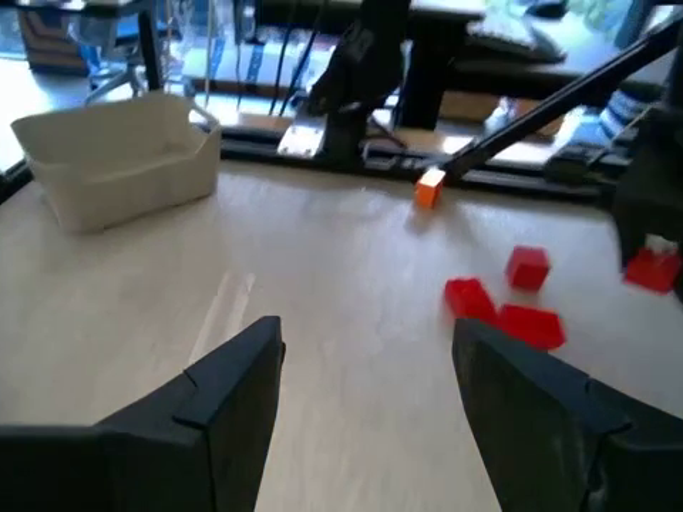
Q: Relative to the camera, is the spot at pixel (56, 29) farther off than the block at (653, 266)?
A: yep
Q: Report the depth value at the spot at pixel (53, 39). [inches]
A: 122.6 inches
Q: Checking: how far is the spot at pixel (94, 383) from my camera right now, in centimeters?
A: 32.3 centimeters
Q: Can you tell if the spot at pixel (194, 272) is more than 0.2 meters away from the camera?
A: yep
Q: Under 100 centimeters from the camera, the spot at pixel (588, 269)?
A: yep
